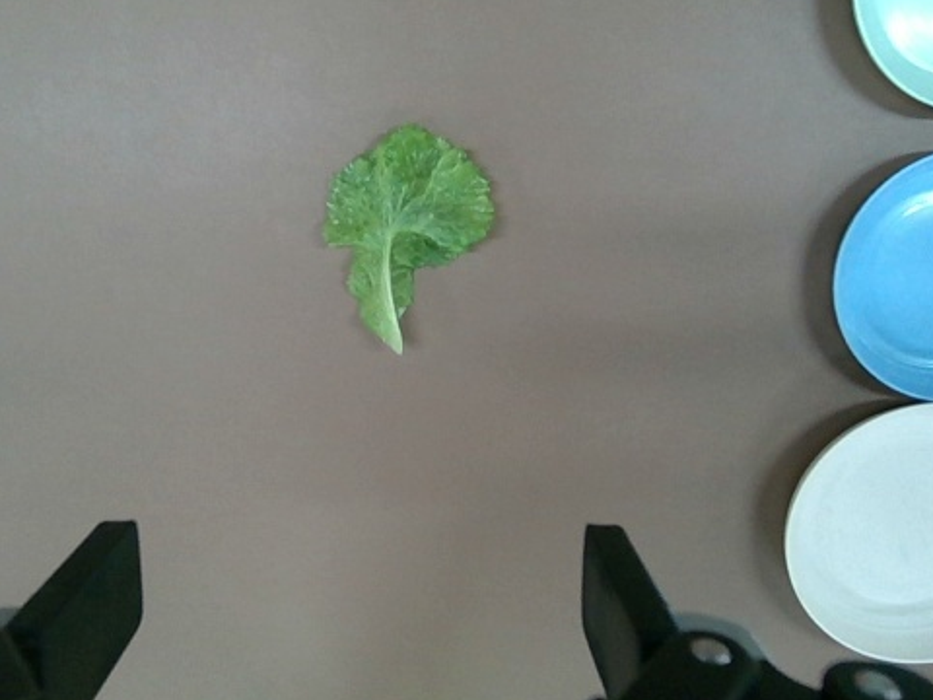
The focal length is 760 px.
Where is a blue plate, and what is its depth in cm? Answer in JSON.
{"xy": [932, 253], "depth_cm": 58.2}
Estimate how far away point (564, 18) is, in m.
0.568
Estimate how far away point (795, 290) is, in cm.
59.7
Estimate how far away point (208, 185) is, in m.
0.596
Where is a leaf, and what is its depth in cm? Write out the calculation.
Pixel: (409, 205)
Edge pixels: (349, 288), (454, 146)
Size in the image = √((454 − 349)² + (288 − 146)²) = 177 px
Physical size ≈ 13.9 cm
Depth = focal length × physical size ÷ size in the image = 760 × 13.9 ÷ 177 = 59.7 cm
